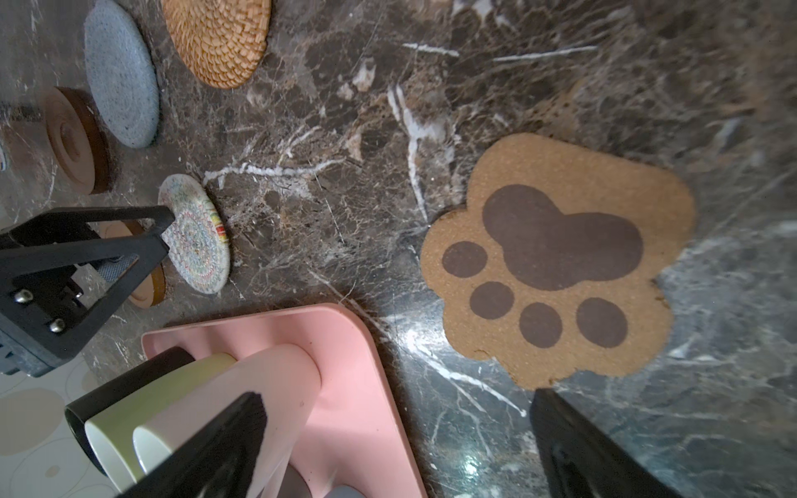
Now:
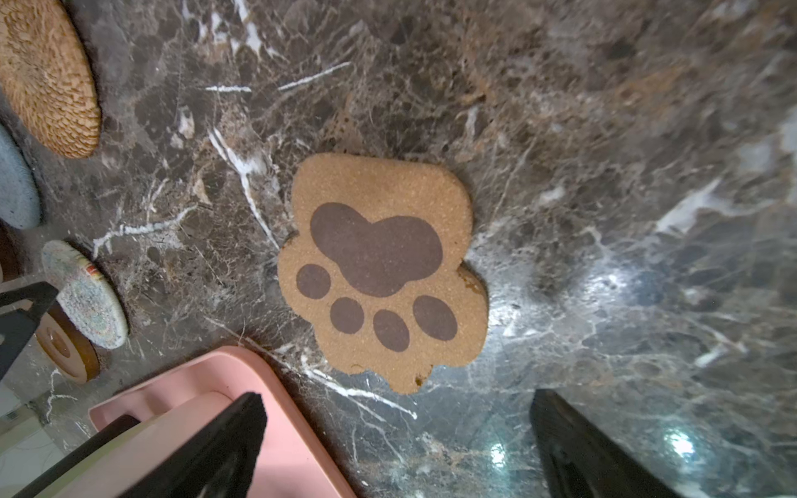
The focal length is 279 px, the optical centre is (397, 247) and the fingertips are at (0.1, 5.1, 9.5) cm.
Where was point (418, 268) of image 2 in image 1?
[603, 269]
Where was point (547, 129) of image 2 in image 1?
out of view
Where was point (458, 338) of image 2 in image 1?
[622, 348]
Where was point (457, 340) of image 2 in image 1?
[620, 350]
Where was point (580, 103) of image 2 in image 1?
out of view
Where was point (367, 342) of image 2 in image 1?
[506, 331]
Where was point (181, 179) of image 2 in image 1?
[336, 130]
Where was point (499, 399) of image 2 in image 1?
[636, 416]
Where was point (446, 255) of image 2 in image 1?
[644, 263]
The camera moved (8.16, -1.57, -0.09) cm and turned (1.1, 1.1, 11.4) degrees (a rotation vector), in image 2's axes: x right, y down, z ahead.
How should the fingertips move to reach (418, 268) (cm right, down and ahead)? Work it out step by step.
Same point in image 1: (603, 269)
Lens distortion: small
Without the rotation = (603, 269) rotated by (-1.1, -1.1, -11.4) degrees = (596, 234)
Disparity in x = 596 - 418 = 178 px
Pixels from centre = 596 - 397 = 199 px
Depth = (focal length * move right - pixels from centre * move ahead) / disparity = (279 * 8.16 - 199 * (-0.09)) / 178 = (2276.64 - (-17.91)) / 178 = 2294.55 / 178 = 12.9 cm
Right of the camera = (x - centre x) * depth / focal length = (418 - 397) * 12.9 / 279 = 1.0 cm
Down from the camera = (y - centre y) * depth / focal length = (268 - 247) * 12.9 / 279 = 1.0 cm
From the fingertips = (right, down, depth) - fingertips = (1.0, 1.0, 12.9) - (0.1, 5.1, 9.5) = (0.9, -4.1, 3.4) cm
Between the fingers? no
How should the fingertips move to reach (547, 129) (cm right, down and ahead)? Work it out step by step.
Same point in image 1: out of view, so can't triangulate
Estimated depth ≈ 10.0 cm
Right of the camera ≈ 5.4 cm
Down from the camera ≈ -3.9 cm
From the fingertips = (right, down, depth) - fingertips = (5.4, -3.9, 10.0) - (0.1, 5.1, 9.5) = (5.3, -9.0, 0.5) cm
Between the fingers? no
